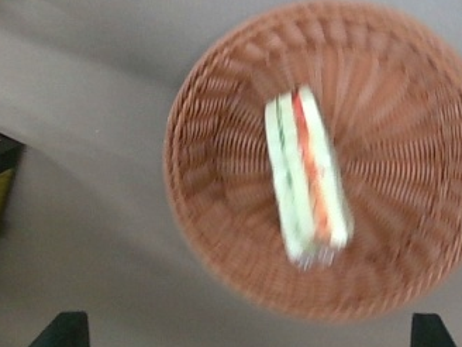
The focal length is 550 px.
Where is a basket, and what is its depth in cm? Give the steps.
Location: (419, 138)
Edges: (215, 43), (447, 276)
Apparent span = √((447 − 215)² + (276 − 43)²) = 329 px
Actual span ≈ 29.2 cm
Depth = focal length × actual span / apparent span = 550 × 29.2 / 329 = 48.8 cm
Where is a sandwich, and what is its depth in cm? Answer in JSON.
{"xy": [306, 172], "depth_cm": 44.8}
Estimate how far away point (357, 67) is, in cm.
50.0
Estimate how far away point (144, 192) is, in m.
0.557
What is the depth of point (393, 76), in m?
0.499
